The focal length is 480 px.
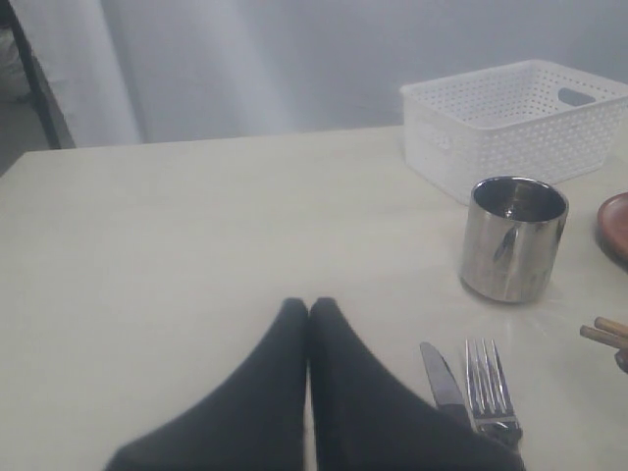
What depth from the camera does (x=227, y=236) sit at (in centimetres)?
48.5

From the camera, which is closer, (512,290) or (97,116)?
(512,290)

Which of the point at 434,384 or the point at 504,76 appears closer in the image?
the point at 434,384

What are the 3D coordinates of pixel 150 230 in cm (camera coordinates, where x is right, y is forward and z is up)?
(-16.8, 50.3, -1.7)

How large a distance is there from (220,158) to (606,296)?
18.05 inches

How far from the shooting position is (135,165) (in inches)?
25.01

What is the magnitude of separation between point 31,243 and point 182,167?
7.74 inches

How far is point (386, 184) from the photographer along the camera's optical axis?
21.81 inches

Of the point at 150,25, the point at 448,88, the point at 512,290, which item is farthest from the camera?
the point at 150,25

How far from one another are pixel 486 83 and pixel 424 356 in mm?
398

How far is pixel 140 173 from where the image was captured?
615 millimetres

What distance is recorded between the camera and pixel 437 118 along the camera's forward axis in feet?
1.621

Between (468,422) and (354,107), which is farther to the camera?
(354,107)

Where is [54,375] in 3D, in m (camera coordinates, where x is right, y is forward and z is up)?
(-0.186, 0.352, -0.116)

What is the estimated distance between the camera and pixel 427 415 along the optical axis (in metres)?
0.067

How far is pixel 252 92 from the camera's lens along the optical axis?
78.9 cm

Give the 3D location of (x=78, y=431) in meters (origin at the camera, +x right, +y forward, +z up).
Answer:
(-0.150, 0.313, -0.140)

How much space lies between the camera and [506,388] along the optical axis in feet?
1.032

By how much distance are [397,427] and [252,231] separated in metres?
0.433

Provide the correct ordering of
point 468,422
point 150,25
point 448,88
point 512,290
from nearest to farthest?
point 468,422 < point 512,290 < point 448,88 < point 150,25

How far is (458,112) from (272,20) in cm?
32.0

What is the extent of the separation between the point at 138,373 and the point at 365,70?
588mm

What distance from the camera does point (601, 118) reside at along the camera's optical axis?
19.71 inches
